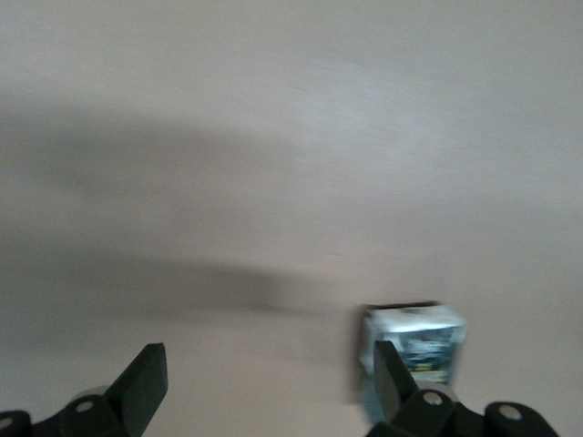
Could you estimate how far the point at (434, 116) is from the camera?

approximately 19 cm

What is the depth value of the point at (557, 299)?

approximately 23 cm

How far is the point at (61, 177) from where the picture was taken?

approximately 18 cm

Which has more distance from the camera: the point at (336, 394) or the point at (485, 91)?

the point at (336, 394)

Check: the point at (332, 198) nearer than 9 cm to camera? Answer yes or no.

no

